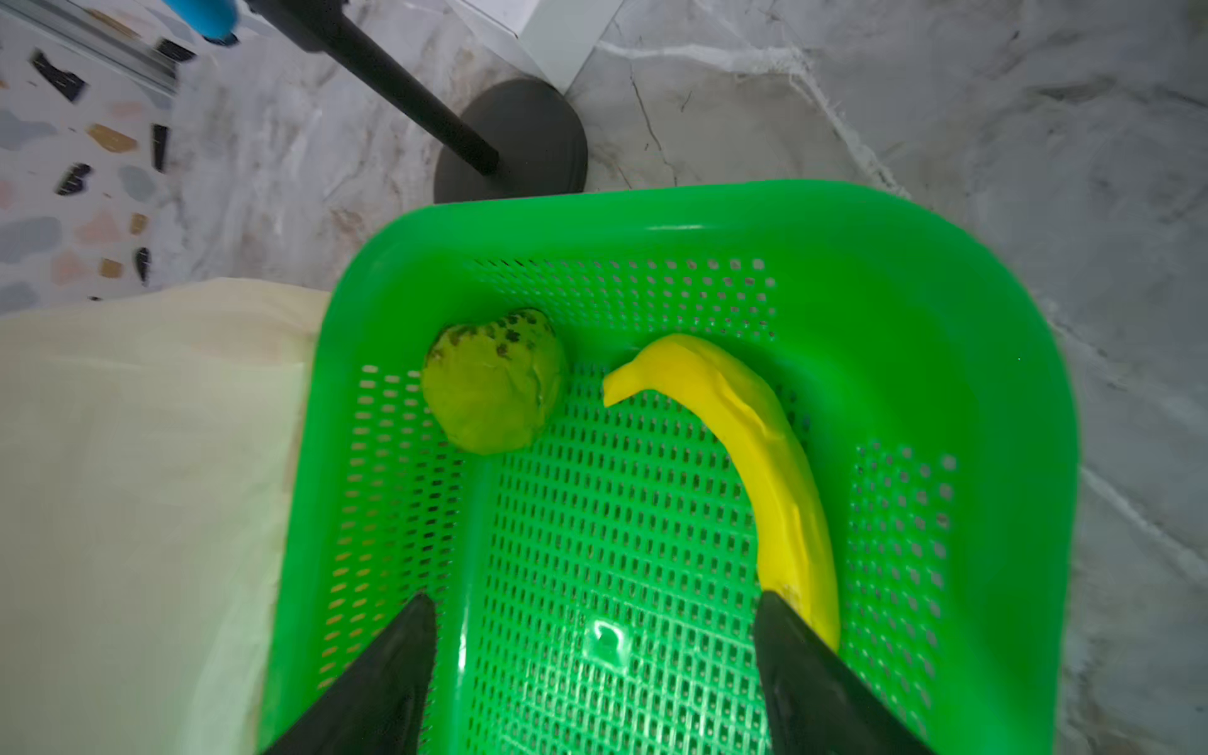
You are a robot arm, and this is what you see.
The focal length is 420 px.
The green fruit appears at a camera distance of 7.7 inches.
Depth-wise, of the banana and the white box, the nearer is the banana.
For the green fruit, the width is 2.7 inches.
